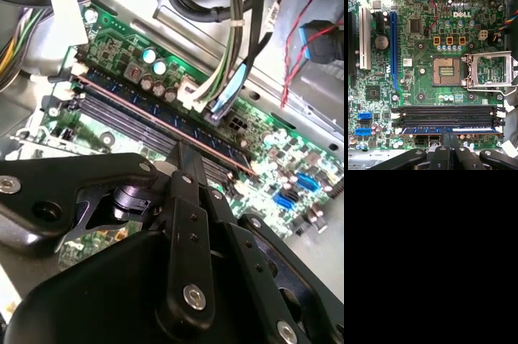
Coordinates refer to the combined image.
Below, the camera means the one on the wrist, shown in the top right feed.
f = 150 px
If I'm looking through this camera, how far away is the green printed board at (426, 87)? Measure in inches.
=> Around 9.0 inches.
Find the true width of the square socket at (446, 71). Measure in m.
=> Around 0.041 metres.
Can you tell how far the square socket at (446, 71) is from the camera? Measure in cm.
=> Around 22.6 centimetres.
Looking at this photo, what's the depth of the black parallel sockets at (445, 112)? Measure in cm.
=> Around 22.4 centimetres.
